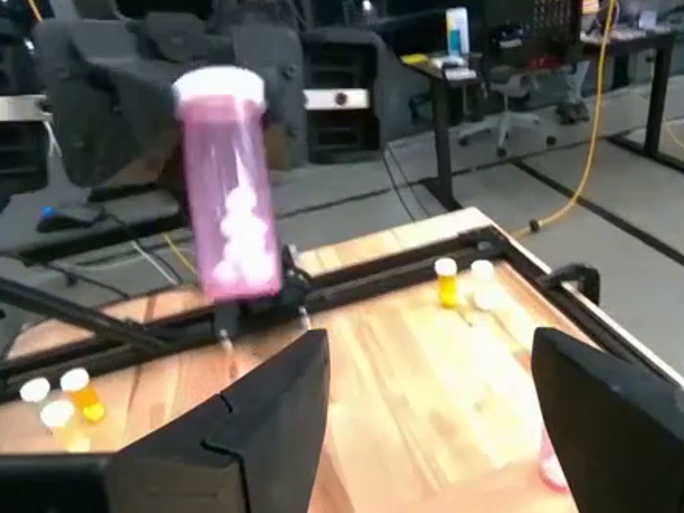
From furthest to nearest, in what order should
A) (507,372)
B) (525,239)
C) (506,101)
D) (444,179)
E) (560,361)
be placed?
(506,101) > (444,179) > (525,239) > (507,372) > (560,361)

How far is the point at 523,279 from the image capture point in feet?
2.255

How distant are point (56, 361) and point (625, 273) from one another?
6.860 feet

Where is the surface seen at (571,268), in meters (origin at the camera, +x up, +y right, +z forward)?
(-0.016, 0.303, 0.635)

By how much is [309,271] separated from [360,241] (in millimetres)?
114

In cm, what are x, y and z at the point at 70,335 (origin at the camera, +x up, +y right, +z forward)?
(-11.2, -38.2, 74.8)

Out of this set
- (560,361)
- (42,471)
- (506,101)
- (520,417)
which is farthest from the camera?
(506,101)

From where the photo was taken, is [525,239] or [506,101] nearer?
[525,239]

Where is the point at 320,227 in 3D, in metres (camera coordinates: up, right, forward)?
(0.166, -0.113, 2.860)

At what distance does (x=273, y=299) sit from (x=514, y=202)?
2382 millimetres

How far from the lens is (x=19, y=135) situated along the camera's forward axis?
20.6cm

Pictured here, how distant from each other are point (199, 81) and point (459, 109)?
385.3cm

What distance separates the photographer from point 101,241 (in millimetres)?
961

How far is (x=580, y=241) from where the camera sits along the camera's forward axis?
232.3 cm

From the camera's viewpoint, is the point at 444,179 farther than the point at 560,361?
Yes

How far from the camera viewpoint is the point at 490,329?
61.3 cm

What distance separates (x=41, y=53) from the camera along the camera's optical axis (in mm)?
179

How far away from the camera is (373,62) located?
0.229 metres

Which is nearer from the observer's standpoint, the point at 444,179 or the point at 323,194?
the point at 444,179

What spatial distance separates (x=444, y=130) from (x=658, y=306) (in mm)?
1368

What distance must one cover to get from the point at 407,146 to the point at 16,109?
3.732 meters

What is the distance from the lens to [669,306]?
182.5 cm

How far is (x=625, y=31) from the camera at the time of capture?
8.085ft
